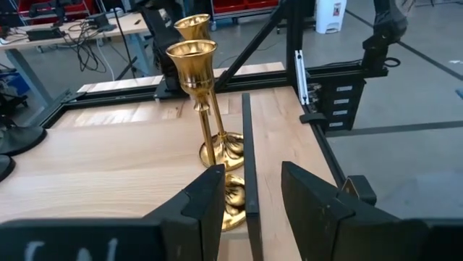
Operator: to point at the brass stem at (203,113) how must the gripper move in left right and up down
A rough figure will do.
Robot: 32 millimeters left / 10 millimeters up
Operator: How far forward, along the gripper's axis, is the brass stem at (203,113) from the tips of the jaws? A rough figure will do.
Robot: Roughly 70 millimeters
